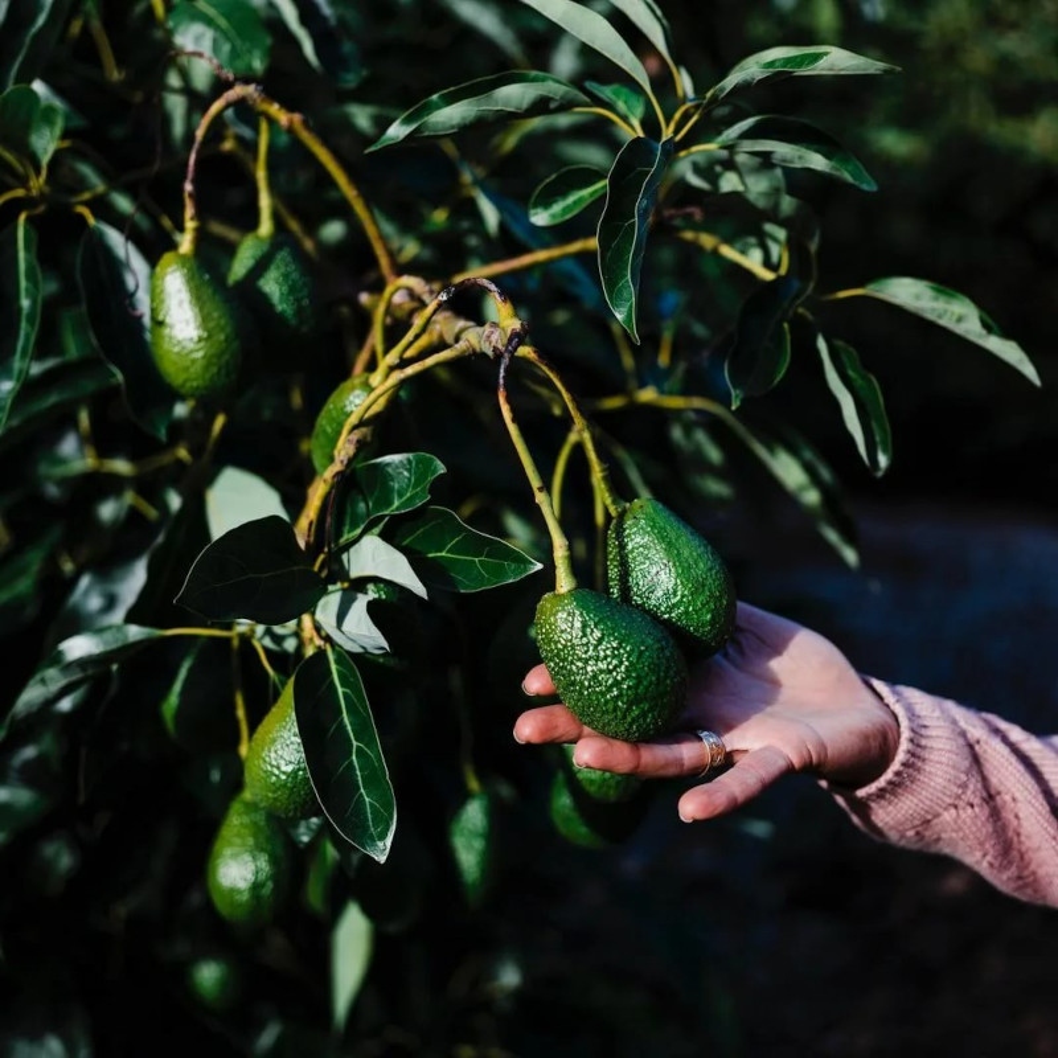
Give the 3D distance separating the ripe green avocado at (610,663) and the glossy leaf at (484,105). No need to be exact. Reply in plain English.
From the ripe green avocado at (610,663) to the glossy leaf at (484,105) it is 31 cm.
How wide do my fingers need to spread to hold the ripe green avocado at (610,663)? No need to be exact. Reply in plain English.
Edge to edge, the ripe green avocado at (610,663) spans 6 cm.
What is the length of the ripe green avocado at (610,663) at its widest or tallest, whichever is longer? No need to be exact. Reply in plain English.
The actual length of the ripe green avocado at (610,663) is close to 9 cm.
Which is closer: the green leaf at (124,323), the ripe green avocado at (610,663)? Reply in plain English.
Of the two, the green leaf at (124,323) and the ripe green avocado at (610,663), the one nearest the camera is the ripe green avocado.
